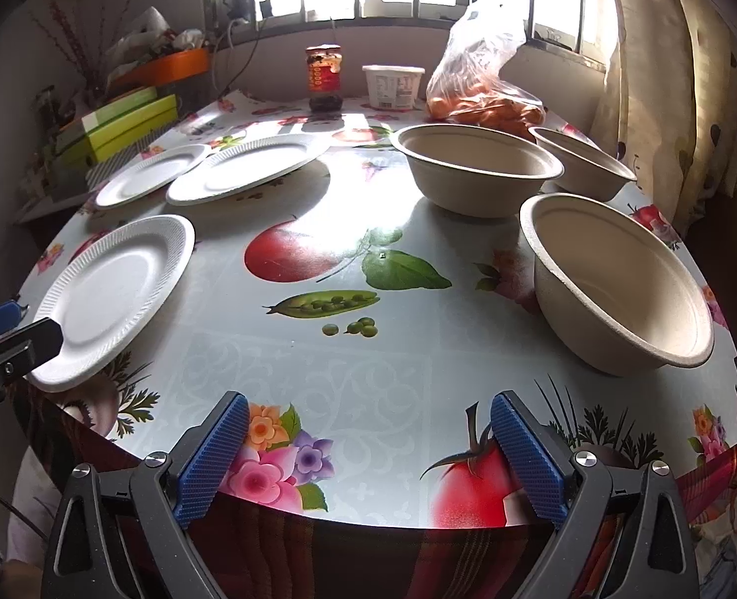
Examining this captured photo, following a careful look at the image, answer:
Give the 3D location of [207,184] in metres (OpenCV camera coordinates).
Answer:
(-0.165, -0.119, 0.267)

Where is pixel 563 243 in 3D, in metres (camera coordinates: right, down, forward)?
(0.121, -0.035, 0.160)

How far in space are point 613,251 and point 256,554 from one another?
0.828 ft

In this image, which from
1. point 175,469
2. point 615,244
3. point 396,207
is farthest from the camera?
point 396,207

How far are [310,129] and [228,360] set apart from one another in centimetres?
38.3

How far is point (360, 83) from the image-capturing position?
62.0 centimetres

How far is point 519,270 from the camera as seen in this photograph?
175 millimetres

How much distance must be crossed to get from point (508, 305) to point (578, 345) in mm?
47

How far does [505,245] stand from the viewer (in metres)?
0.193

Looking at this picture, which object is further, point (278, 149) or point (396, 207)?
point (278, 149)

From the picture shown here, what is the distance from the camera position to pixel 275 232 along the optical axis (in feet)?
0.671

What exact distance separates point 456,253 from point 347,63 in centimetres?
69.5

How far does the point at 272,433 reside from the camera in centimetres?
10.8

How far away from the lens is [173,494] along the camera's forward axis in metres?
0.055

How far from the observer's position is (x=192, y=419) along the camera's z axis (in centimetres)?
11.0

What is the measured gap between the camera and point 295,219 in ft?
0.706

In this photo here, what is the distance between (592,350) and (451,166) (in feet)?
0.408

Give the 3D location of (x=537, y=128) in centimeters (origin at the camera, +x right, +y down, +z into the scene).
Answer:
(19.0, -19.5, 26.7)

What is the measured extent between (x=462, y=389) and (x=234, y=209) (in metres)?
0.221

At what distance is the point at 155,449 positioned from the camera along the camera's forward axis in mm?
96

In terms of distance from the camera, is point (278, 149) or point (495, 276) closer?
point (495, 276)

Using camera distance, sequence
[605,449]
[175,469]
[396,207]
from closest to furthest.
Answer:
[175,469] < [605,449] < [396,207]

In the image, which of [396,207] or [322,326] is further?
[396,207]
